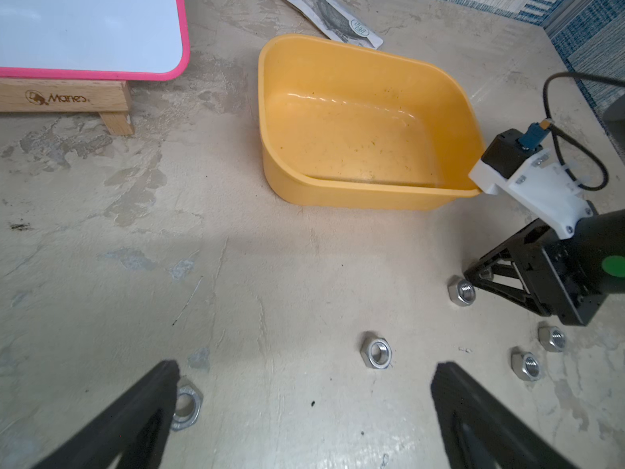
the shallow yellow-orange plastic storage box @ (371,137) distance (gripper tips) ... 28.8 cm
tool-frame planar TCP move to the wooden strip @ (103,93) ... 15.7 cm to the left, 7.9 cm up
axial distance tip to the nut @ (552,338) ... 14.5 cm
the nut @ (552,338) left/right of gripper ... right
end effector approach distance the wooden strip @ (103,93) ... 15.8 cm
